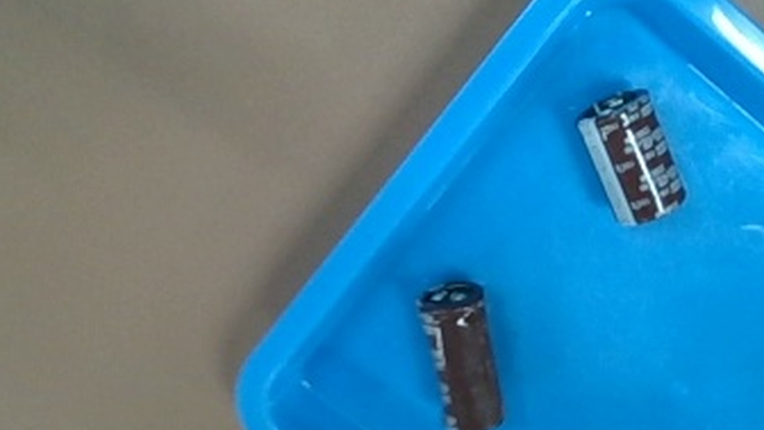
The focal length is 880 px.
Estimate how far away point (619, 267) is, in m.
0.381
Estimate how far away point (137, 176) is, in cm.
38.0
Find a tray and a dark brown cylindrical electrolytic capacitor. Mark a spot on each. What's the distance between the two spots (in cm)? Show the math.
Tray: at (681, 353), depth ≈ 39.4 cm
Dark brown cylindrical electrolytic capacitor: at (453, 308), depth ≈ 36.2 cm
Difference across the image ≈ 10.6 cm
Depth difference = 39.4 − 36.2 = 3.2 cm
Straight-line distance = √(difference across the image² + depth difference²) = √(10.6² + 3.2²) = 11.1 cm
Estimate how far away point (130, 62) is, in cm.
36.3
